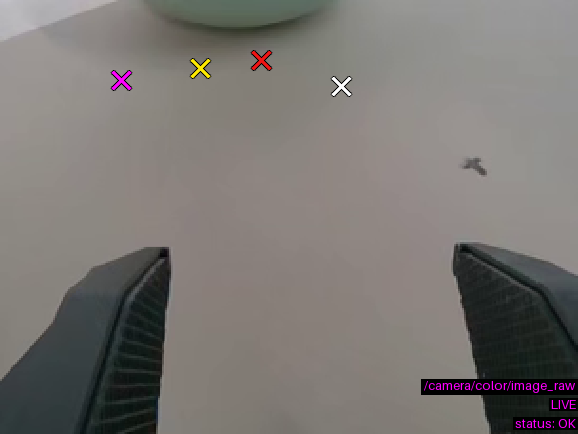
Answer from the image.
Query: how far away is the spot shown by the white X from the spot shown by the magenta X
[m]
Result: 0.088 meters
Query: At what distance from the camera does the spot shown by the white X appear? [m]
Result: 0.251 meters
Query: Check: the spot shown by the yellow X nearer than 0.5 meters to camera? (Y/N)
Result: Y
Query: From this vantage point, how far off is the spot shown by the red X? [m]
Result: 0.267 meters
